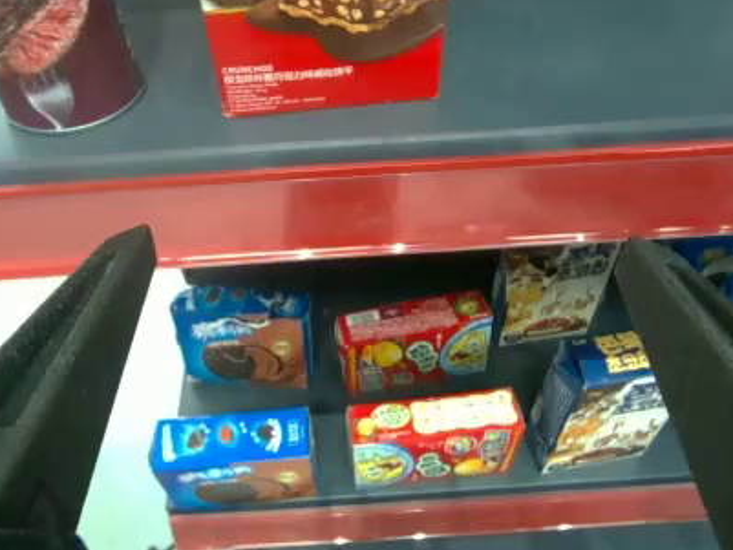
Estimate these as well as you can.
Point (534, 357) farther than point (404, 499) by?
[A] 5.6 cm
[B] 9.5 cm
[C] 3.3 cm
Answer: [B]
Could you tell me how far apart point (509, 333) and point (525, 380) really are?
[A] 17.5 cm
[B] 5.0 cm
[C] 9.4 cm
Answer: [B]
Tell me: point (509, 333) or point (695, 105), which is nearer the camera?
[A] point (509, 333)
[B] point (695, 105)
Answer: [B]
